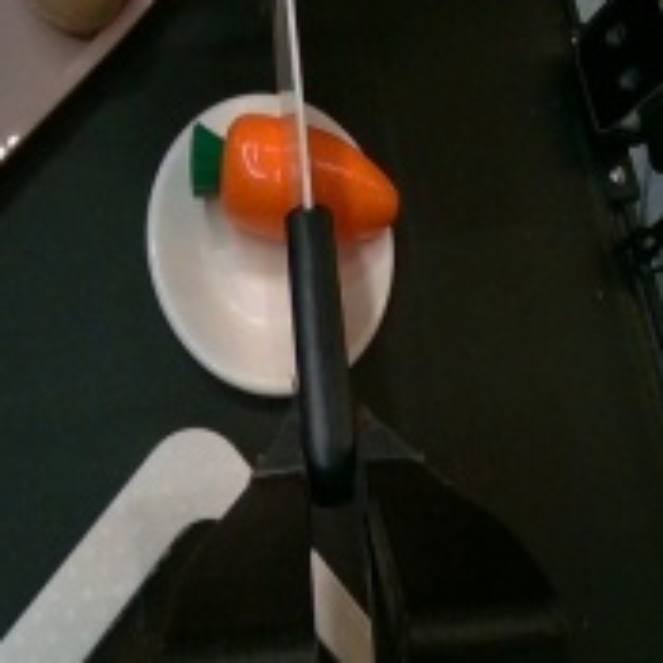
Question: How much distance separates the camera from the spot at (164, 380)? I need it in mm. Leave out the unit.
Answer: 219

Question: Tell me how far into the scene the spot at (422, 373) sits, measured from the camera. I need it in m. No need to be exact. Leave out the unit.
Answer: 0.25

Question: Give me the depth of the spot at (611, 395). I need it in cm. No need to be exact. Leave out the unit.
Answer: 26

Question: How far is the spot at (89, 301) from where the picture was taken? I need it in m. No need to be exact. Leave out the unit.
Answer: 0.22

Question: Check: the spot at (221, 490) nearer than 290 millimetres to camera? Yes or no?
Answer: yes

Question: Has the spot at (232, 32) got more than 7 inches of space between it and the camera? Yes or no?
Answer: yes

